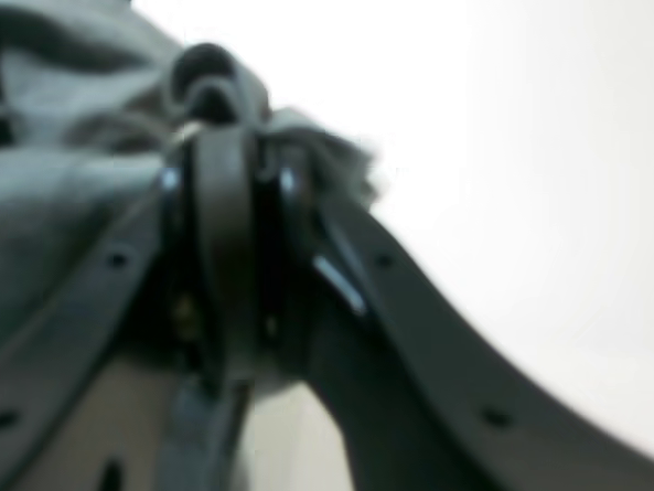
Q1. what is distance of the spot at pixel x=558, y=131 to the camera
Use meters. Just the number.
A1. 0.355

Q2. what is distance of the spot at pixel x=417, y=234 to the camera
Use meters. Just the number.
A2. 0.311

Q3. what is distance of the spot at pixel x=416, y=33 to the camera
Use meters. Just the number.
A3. 0.352

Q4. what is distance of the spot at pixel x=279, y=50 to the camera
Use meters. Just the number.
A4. 0.324

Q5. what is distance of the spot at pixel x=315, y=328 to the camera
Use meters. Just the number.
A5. 0.095

